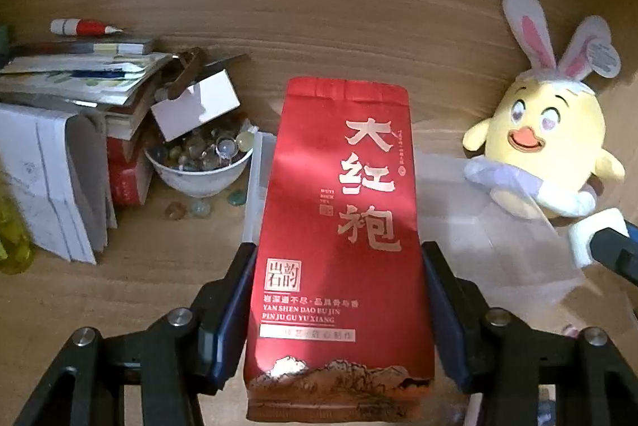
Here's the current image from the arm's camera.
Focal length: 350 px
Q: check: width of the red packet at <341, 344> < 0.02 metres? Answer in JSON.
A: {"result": false}
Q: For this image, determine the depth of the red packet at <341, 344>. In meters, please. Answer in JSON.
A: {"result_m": 0.09}
